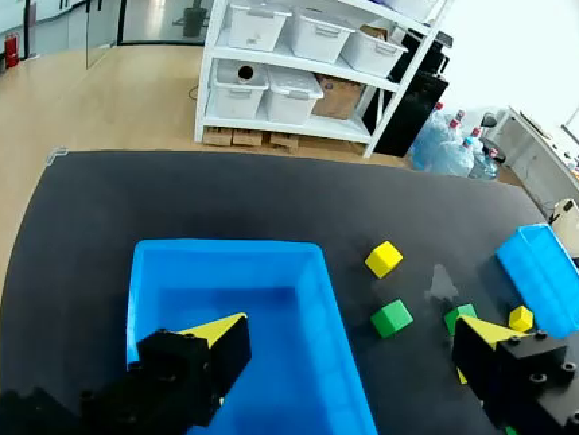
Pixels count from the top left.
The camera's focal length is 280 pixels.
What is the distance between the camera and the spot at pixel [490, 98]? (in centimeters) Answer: 213 centimeters.
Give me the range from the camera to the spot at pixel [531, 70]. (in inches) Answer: 71 inches.
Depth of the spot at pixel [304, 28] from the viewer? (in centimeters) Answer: 115 centimeters.
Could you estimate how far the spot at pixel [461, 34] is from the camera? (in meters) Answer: 1.65 meters.
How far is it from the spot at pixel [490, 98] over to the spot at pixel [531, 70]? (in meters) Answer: 0.62 meters.
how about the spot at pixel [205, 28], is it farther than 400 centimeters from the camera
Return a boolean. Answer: False
